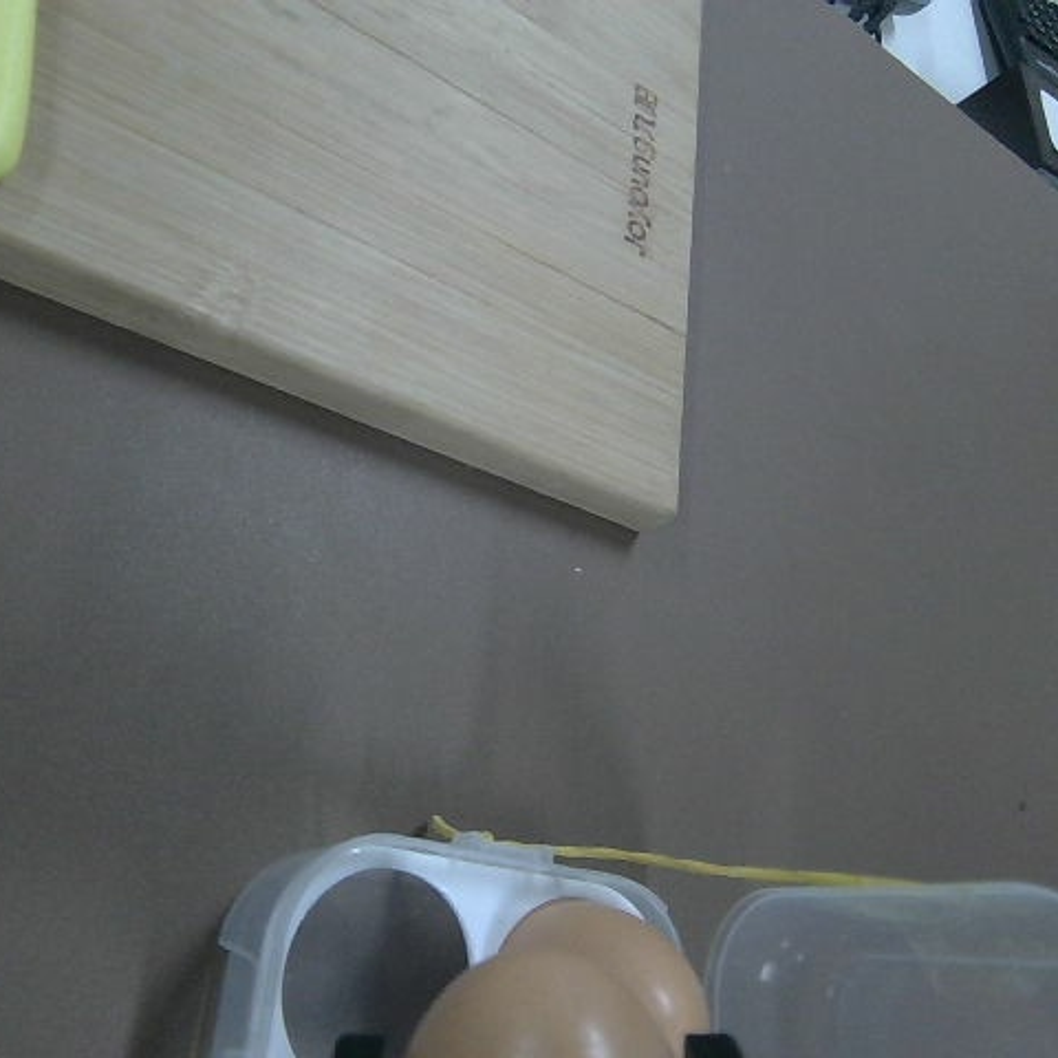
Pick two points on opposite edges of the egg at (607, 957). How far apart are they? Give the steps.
Actual size ≈ 4.0 cm
Edge pixels: (534, 913), (708, 1018)
Apparent size = √((708 − 534)² + (1018 − 913)²) = 203 px
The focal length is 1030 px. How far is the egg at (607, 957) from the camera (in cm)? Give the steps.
Depth = focal length × actual size ÷ apparent size = 1030 × 4.0 ÷ 203 = 20.3 cm
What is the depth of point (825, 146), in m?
0.44
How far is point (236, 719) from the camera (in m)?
0.23
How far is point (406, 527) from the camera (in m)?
0.27
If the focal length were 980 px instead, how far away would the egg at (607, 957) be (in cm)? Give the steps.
Depth = focal length × actual size ÷ apparent size = 980 × 4.0 ÷ 203 = 19.3 cm
